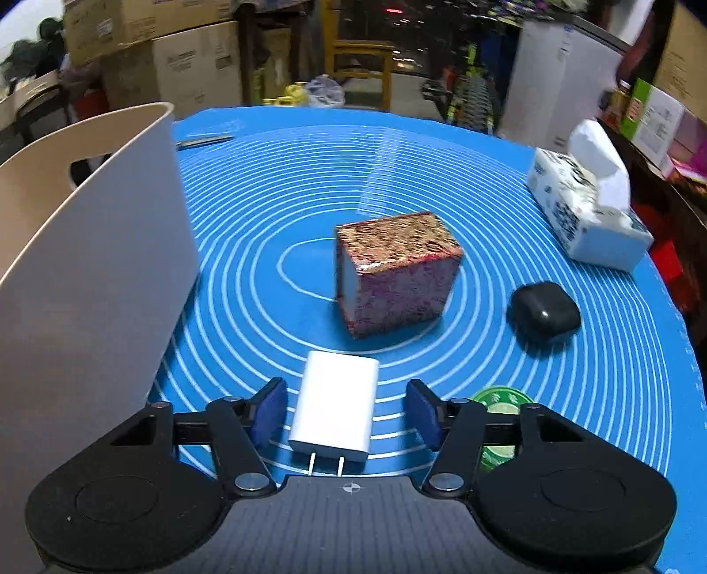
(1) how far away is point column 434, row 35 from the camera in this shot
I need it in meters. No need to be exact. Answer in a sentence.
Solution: Looking through the camera, point column 434, row 35 is about 2.02 metres away.
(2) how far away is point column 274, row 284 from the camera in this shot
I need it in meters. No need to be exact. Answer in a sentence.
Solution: Looking through the camera, point column 274, row 284 is about 0.21 metres away.
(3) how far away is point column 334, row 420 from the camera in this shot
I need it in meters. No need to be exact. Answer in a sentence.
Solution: Looking through the camera, point column 334, row 420 is about 0.14 metres away.
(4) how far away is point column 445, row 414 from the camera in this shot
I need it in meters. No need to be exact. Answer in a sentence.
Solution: Looking through the camera, point column 445, row 414 is about 0.10 metres away.
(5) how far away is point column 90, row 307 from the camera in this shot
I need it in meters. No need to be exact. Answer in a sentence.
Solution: Looking through the camera, point column 90, row 307 is about 0.10 metres away.
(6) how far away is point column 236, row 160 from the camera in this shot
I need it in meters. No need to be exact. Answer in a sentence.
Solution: Looking through the camera, point column 236, row 160 is about 0.32 metres away.
